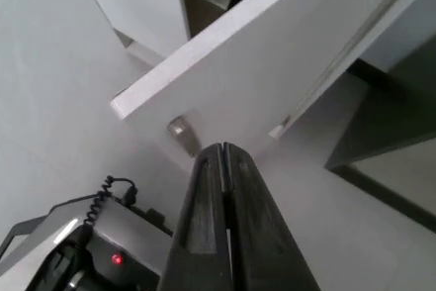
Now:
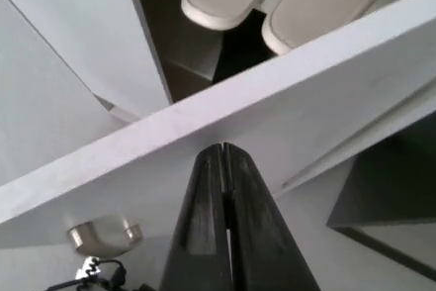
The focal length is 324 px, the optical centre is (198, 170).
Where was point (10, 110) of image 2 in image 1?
[32, 44]
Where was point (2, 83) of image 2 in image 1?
[24, 17]
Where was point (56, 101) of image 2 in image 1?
[76, 37]
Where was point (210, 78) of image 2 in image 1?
[224, 7]
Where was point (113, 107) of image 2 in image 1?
[131, 43]
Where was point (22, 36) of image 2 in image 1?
out of view
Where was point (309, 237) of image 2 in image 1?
[306, 177]
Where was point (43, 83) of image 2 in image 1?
[63, 19]
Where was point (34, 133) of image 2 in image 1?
[54, 67]
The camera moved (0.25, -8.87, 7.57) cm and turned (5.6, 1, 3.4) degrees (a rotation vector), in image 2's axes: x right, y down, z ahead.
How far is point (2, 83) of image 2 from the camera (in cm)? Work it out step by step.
In image 1: (24, 17)
Lens distortion: small
With the camera's turn undone = (24, 17) rotated by (-5.6, -1, -3.4) degrees = (16, 63)
Parallax in y = 63 - 83 = -20 px
Pixels from centre = 63 - 170 = -107 px
Depth = (focal length * move down - pixels from centre * move ahead) / parallax = (324 * (-8.87) - (-107) * 7.57) / (-20) = (-2873.88 - (-809.99)) / (-20) = -2063.89 / (-20) = 103.2 cm
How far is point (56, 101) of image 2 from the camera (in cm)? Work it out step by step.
In image 1: (76, 37)
Lens distortion: small
With the camera's turn undone = (76, 37) rotated by (-5.6, -1, -3.4) degrees = (67, 79)
Parallax in y = 79 - 101 = -22 px
Pixels from centre = 79 - 170 = -91 px
Depth = (focal length * move down - pixels from centre * move ahead) / parallax = (324 * (-8.87) - (-91) * 7.57) / (-22) = (-2873.88 - (-688.87)) / (-22) = -2185.01 / (-22) = 99.3 cm
